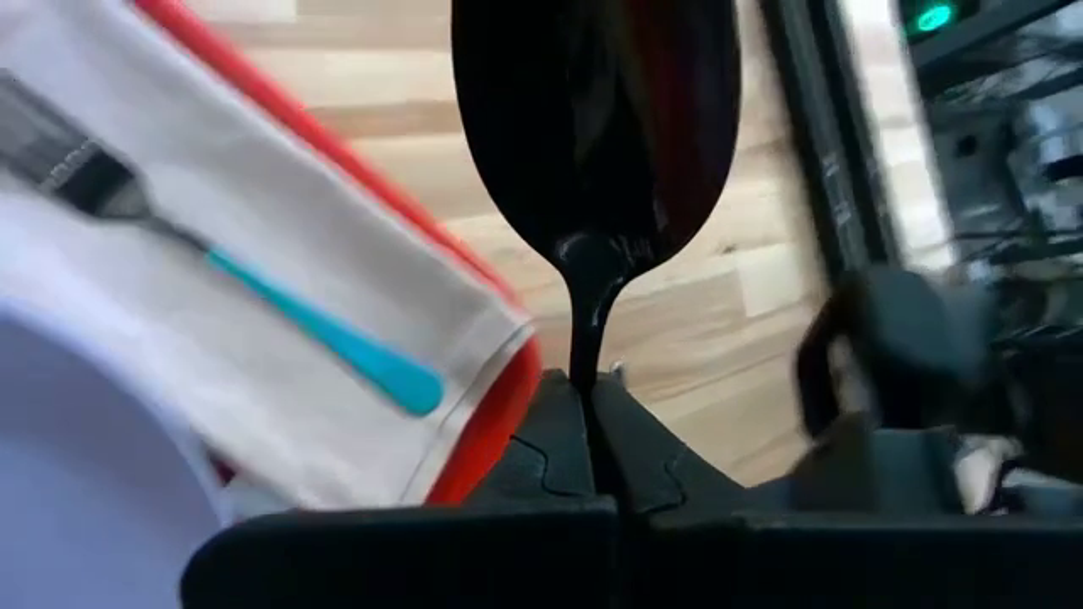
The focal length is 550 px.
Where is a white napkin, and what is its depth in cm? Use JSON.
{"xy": [181, 330], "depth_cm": 20.1}
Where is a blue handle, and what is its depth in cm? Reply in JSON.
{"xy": [408, 381], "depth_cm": 23.8}
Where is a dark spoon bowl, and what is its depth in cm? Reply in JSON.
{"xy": [599, 78], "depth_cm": 9.4}
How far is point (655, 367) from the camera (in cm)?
31.3
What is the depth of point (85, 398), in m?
0.173
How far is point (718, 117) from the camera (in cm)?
9.6
